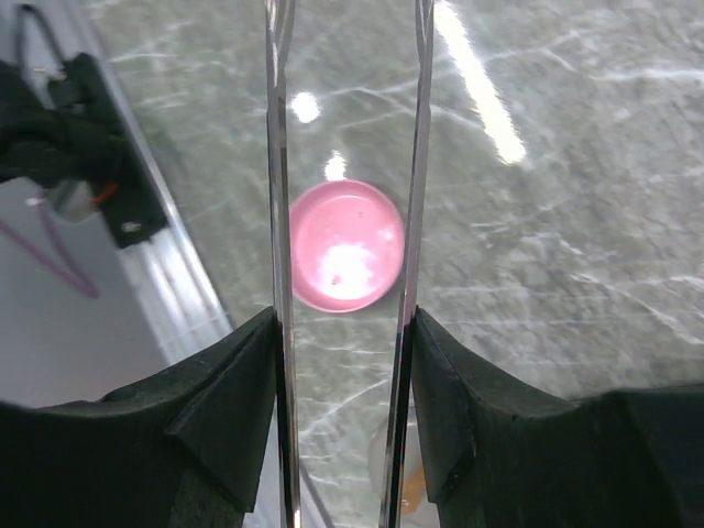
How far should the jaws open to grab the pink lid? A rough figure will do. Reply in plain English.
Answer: Best guess: 10 centimeters.
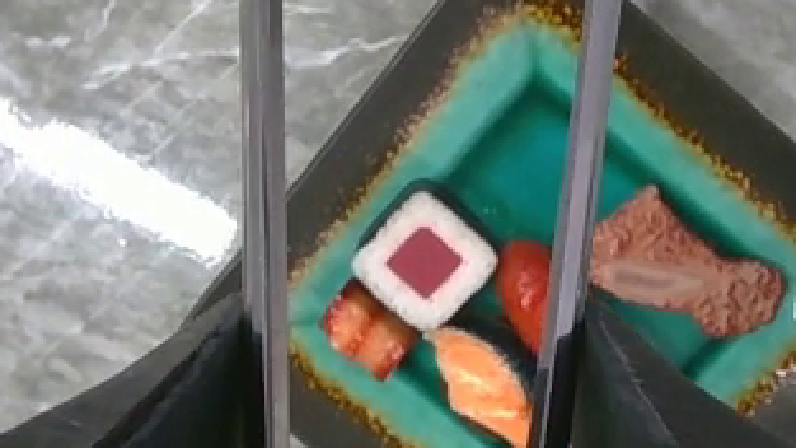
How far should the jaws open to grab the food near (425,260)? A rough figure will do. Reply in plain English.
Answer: Best guess: 4 centimeters.
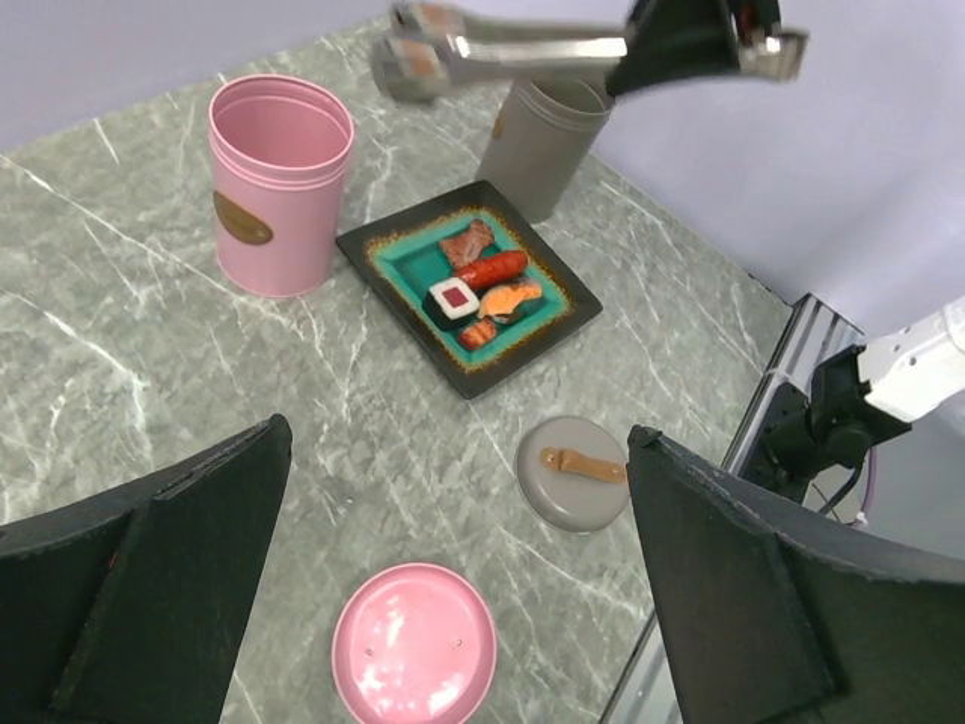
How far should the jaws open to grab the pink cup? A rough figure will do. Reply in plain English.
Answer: Best guess: 10 centimeters.
